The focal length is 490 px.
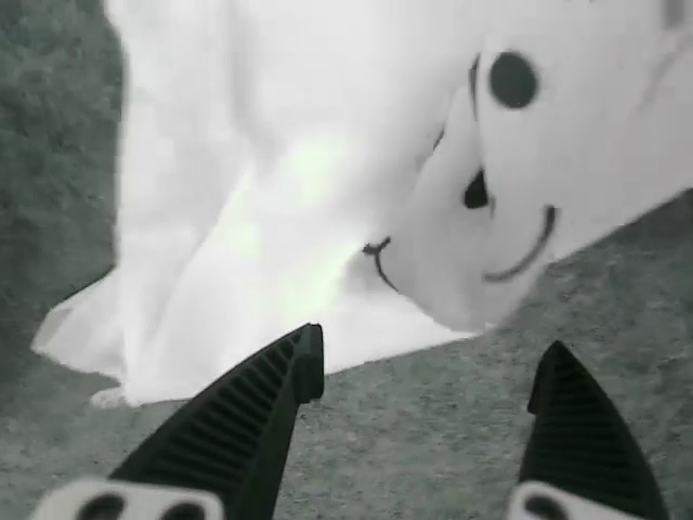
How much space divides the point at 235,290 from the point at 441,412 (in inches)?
3.69

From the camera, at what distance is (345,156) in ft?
0.461

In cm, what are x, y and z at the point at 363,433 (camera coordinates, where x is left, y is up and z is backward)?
(-0.2, -7.1, -20.1)

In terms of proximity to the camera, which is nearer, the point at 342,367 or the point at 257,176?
the point at 257,176

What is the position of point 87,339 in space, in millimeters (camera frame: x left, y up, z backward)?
(97, -28, -177)

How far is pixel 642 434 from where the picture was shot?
199 mm

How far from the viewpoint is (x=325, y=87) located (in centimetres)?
13.2

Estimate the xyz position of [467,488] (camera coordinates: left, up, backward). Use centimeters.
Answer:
(-4.9, -10.1, -21.8)

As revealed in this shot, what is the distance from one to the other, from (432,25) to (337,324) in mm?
98

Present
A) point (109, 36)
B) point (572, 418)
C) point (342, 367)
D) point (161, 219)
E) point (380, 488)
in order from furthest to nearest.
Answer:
point (380, 488) → point (342, 367) → point (161, 219) → point (109, 36) → point (572, 418)

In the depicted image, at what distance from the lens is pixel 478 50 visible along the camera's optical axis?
127 millimetres

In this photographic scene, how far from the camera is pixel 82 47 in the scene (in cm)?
12.8

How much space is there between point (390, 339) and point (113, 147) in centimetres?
10.7

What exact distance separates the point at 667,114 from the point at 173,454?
146 mm

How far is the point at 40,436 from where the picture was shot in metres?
0.203

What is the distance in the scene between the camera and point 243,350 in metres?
0.178

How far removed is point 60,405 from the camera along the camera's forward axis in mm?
194

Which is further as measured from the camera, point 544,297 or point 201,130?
point 544,297

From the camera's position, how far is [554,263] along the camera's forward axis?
15.8cm

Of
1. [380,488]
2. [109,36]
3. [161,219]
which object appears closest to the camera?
[109,36]

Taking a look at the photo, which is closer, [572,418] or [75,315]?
[572,418]

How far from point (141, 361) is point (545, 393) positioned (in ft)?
0.473

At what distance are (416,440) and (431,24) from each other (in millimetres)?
155
